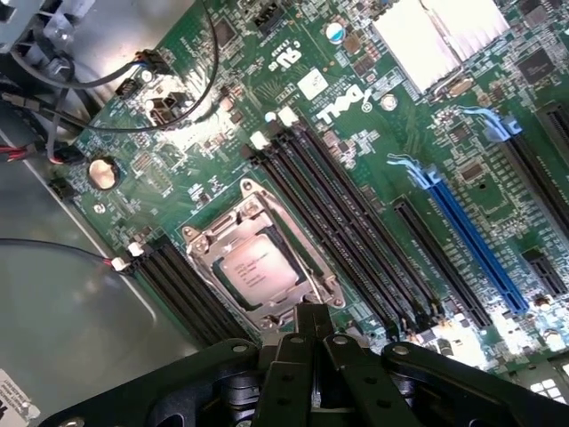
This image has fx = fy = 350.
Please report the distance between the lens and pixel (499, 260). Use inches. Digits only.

7.6

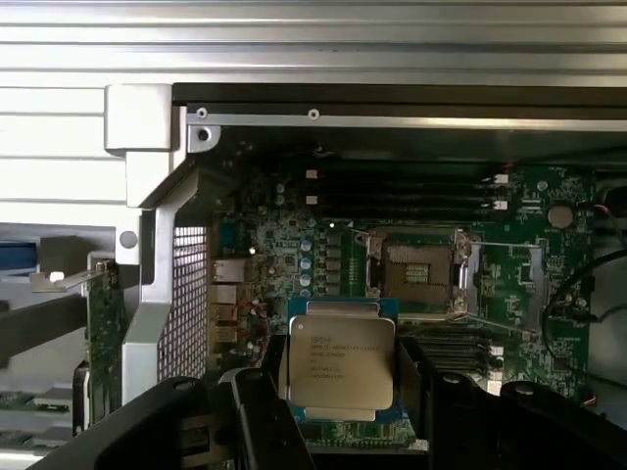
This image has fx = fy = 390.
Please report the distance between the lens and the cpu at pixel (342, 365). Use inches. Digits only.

5.4

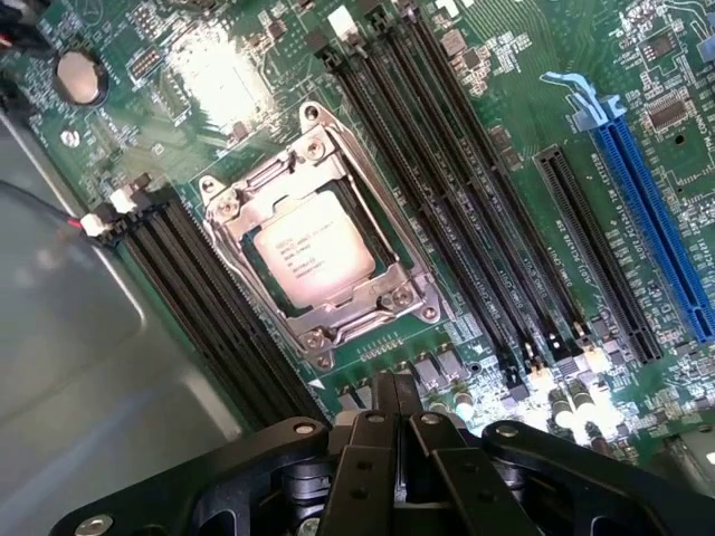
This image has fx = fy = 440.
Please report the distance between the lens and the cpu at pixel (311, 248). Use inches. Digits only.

7.1

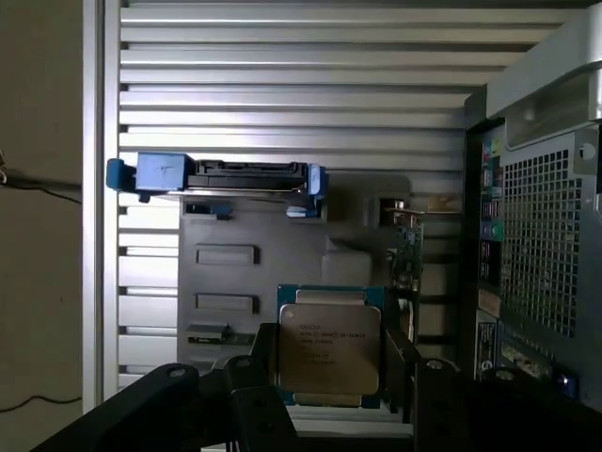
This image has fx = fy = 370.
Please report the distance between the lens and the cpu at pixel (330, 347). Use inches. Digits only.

5.5

